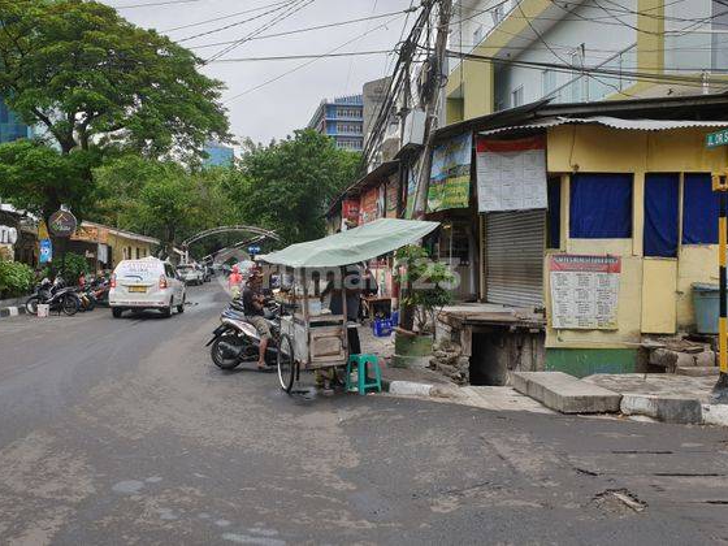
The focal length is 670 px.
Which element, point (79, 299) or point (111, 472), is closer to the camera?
point (111, 472)

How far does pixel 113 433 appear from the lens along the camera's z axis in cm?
653

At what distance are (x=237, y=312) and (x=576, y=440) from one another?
672cm

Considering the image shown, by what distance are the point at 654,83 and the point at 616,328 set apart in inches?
244

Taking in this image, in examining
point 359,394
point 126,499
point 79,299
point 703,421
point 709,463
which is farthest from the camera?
point 79,299

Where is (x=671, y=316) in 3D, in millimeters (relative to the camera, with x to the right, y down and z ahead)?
(4859, 690, 10780)

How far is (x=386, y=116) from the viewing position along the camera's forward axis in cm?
1366

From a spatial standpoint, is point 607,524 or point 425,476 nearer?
point 607,524

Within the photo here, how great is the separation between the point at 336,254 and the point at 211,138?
834 inches

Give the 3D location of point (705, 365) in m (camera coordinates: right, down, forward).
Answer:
(5.02, 1.37, 10.05)

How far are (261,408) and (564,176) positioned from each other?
20.1 ft

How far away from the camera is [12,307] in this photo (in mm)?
20715

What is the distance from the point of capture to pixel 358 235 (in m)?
9.45

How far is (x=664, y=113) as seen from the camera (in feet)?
37.1

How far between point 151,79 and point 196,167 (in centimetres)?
422

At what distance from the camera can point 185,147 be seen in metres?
27.2

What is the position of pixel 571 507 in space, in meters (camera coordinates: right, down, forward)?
(1.43, 1.62, 4.68)

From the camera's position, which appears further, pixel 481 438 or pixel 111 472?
pixel 481 438

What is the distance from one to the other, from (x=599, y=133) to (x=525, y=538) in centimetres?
804

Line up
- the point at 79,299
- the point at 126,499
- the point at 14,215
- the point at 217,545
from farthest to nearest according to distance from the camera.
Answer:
the point at 14,215
the point at 79,299
the point at 126,499
the point at 217,545

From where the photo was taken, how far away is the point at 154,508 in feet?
14.6

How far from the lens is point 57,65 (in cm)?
2303

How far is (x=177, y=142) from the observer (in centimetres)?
2684
